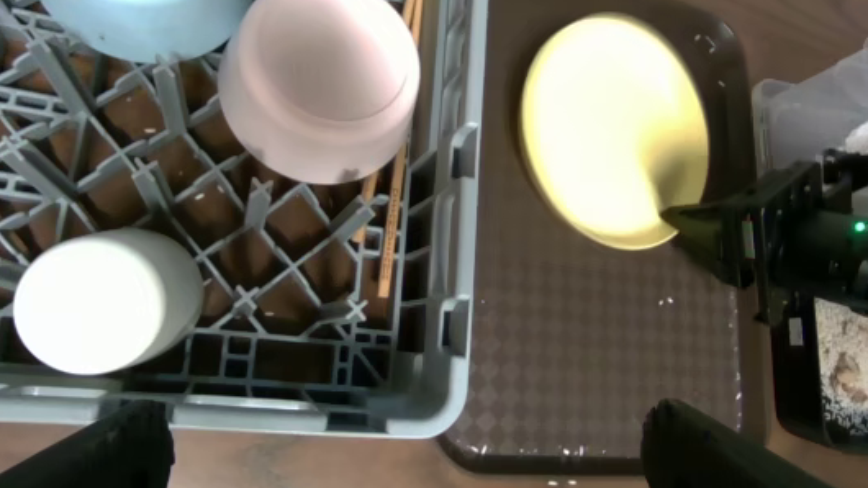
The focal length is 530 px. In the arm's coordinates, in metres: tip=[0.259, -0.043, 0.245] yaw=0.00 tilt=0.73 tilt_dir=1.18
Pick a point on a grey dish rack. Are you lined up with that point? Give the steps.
Grey dish rack: pixel (351, 372)
Where the gripper would land if it went straight down: (269, 376)
Gap right in the image: about 0.049 m
Gap up in the image: about 0.002 m
Image right, in the arm's axes = (cos(yaw), sin(yaw)) = (cos(0.00), sin(0.00)) = (1.000, 0.000)
Image up, in the arm's axes = (-sin(yaw), cos(yaw)) = (0.000, 1.000)
Move = gap right * image right + gap up * image up = 0.049 * (1.000, 0.000) + 0.002 * (0.000, 1.000) = (0.049, 0.002) m
New position = tip + move = (0.259, -0.043) + (0.049, 0.002) = (0.308, -0.041) m
Distance to move = sqrt(0.049^2 + 0.002^2) = 0.049 m
Lined up (within 0.02 m)? 0.049 >= 0.02, so no
